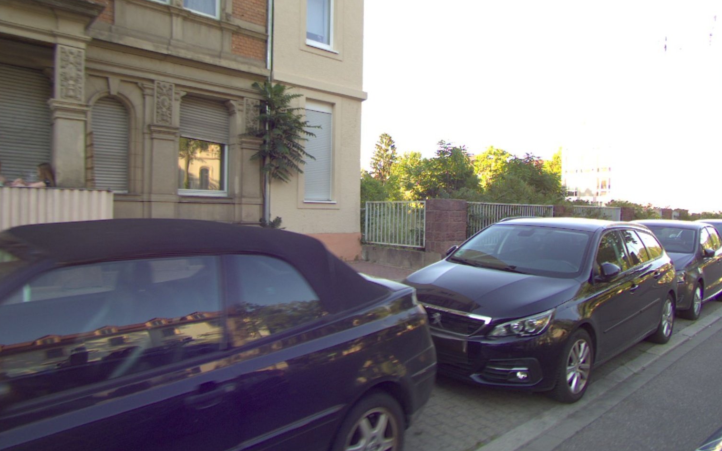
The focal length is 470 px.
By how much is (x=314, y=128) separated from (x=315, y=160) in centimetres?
77

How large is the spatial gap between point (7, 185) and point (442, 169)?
29158 millimetres

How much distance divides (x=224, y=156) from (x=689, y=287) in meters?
8.89

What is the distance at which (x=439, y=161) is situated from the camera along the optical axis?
34402 mm

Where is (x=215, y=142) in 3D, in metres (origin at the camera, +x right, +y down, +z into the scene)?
(-3.39, -1.86, 10.79)

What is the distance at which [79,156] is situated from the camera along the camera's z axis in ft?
23.7

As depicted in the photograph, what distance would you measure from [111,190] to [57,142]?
6.33ft

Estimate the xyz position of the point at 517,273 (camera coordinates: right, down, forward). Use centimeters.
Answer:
(141, 42, 441)

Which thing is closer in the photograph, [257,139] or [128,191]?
[128,191]

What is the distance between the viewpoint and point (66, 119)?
7.08 metres

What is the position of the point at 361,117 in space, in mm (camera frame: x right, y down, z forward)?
(6, -2802, 12673)

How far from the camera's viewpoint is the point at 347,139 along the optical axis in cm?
1240

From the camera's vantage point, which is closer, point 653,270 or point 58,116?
point 653,270

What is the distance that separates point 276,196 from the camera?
1098 cm

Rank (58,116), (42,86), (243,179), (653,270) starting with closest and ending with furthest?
(653,270)
(58,116)
(42,86)
(243,179)

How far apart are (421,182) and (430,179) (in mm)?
756

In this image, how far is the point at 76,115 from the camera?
718 centimetres

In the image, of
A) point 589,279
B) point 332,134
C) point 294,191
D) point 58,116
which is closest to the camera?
point 589,279

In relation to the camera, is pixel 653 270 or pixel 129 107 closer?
pixel 653 270

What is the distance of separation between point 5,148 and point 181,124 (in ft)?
10.6

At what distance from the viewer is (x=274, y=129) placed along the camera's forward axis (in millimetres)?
10073

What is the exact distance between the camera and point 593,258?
15.2 ft

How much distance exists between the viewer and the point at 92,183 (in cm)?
800
